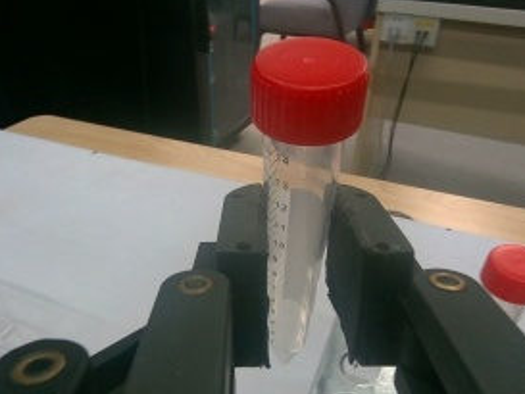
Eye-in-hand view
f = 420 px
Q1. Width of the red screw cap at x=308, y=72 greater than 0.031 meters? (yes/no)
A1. no

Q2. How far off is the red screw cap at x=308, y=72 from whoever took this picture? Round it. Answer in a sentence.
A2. The distance from the camera to the red screw cap at x=308, y=72 comes out to 0.07 meters.

